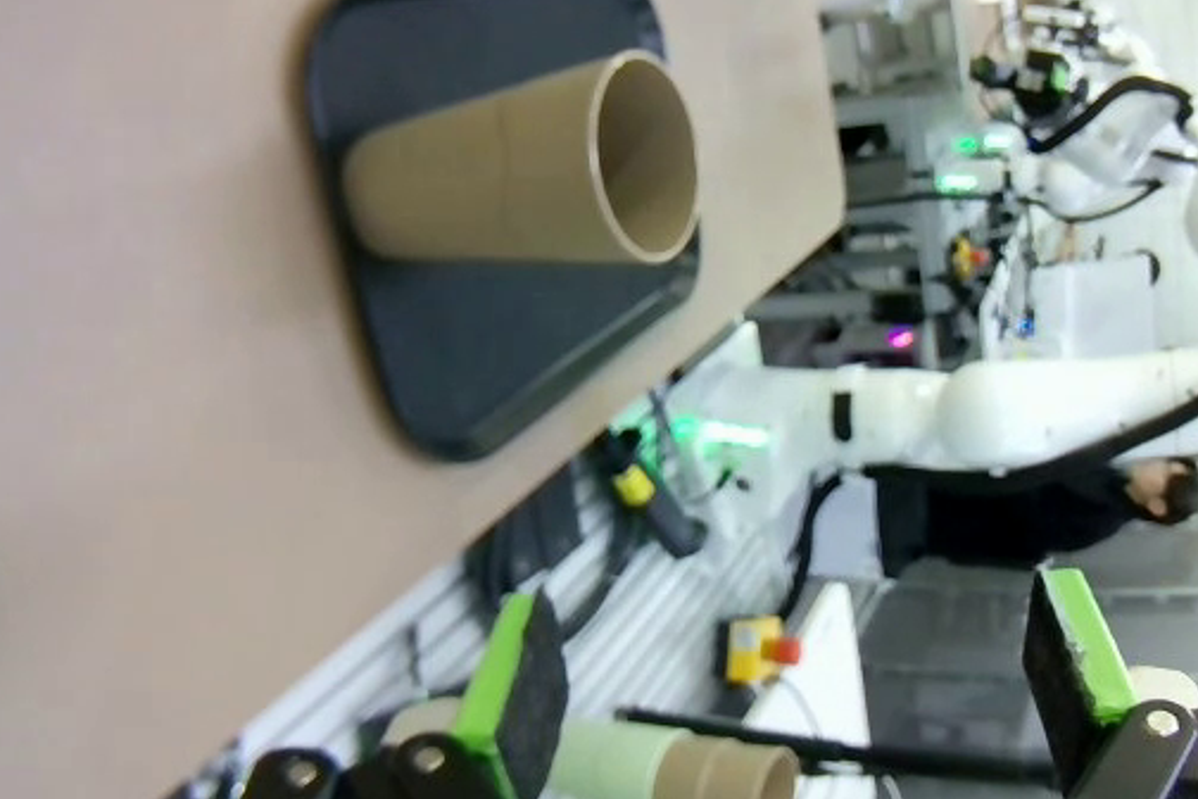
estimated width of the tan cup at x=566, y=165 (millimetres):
72
